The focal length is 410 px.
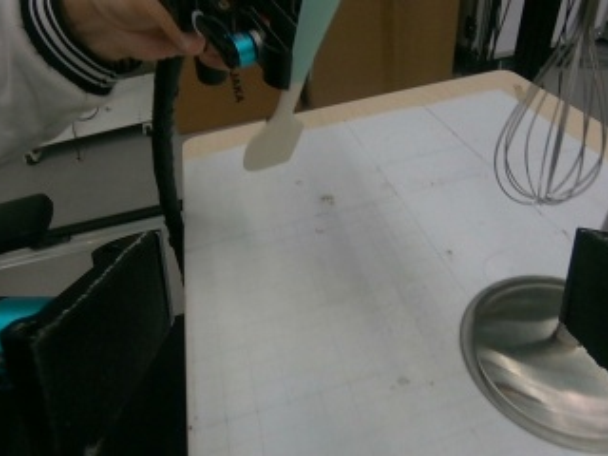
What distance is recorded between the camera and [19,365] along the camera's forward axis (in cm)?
5.3

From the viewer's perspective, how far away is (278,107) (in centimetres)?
22.8

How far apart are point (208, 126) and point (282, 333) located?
1.846m

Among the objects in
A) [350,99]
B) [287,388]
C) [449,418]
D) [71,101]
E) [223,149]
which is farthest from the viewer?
[350,99]

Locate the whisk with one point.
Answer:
[553, 143]

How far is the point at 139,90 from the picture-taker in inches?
92.64

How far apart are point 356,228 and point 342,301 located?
0.097m

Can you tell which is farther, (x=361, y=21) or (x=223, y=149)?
(x=361, y=21)

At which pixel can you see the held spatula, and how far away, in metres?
(284, 118), 0.240 metres

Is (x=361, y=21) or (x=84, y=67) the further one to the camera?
(x=361, y=21)

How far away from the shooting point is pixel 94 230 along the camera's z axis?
1.533 meters

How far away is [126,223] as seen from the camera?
1.533m

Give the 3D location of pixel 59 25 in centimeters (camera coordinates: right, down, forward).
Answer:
(-17.5, -14.5, 30.1)

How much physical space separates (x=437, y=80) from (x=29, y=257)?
6.319ft

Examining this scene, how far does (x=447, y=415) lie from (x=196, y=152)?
490 mm

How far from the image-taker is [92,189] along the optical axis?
68.83 inches

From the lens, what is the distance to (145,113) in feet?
6.927

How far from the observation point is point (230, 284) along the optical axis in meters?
0.408

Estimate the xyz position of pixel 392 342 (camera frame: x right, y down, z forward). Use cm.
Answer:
(7.3, 9.4, 33.5)
